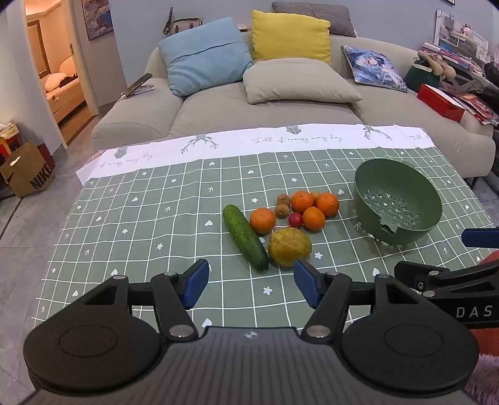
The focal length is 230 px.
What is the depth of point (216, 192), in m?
0.500
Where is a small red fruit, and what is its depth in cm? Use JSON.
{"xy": [295, 220], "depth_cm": 41.2}
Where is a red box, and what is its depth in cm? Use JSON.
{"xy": [428, 94], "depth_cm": 82.8}
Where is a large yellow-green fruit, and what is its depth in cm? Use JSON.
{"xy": [288, 244], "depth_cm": 33.3}
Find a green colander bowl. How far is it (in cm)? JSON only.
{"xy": [397, 204], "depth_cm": 44.4}
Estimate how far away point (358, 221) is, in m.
0.421
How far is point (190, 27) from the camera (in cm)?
102.4
